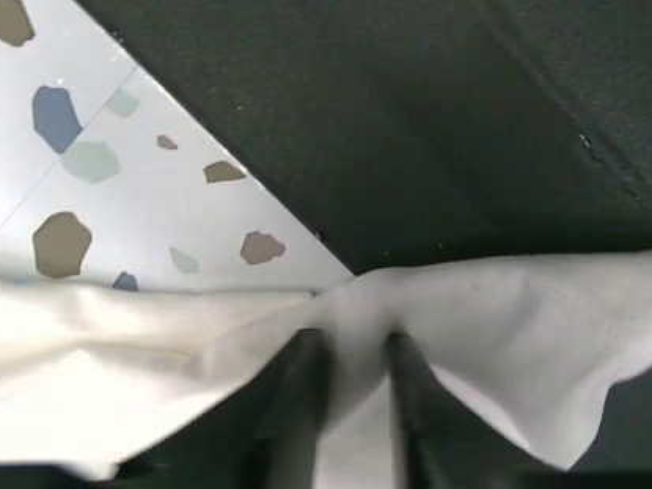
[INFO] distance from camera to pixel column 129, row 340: 15.9cm
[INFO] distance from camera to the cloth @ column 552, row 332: 13.3cm
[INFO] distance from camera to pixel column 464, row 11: 12.8cm
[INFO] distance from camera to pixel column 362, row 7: 13.1cm
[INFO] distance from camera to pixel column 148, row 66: 14.5cm
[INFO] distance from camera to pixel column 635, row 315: 12.8cm
